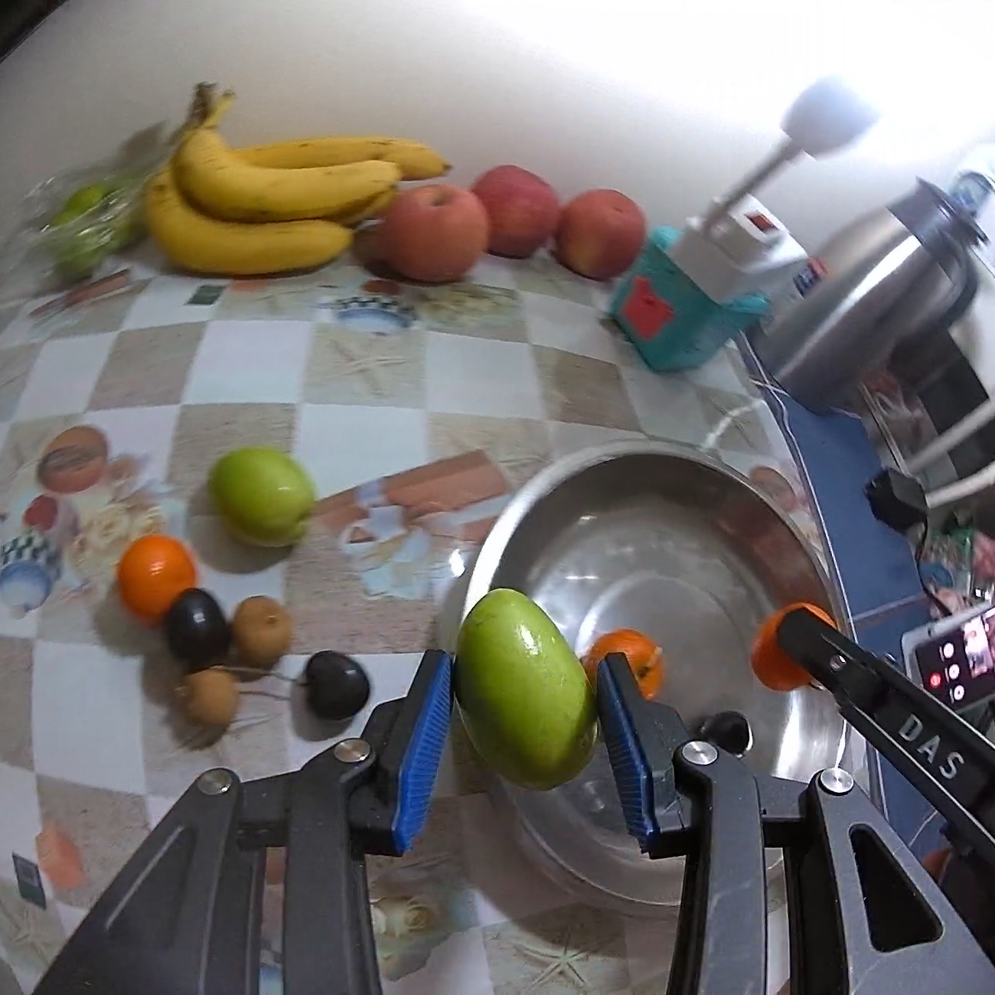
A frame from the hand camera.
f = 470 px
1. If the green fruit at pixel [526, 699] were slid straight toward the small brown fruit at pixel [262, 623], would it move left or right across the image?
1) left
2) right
1)
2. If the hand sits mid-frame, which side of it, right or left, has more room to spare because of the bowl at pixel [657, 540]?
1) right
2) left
2)
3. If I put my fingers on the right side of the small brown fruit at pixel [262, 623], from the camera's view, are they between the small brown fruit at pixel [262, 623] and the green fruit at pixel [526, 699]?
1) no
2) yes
2)
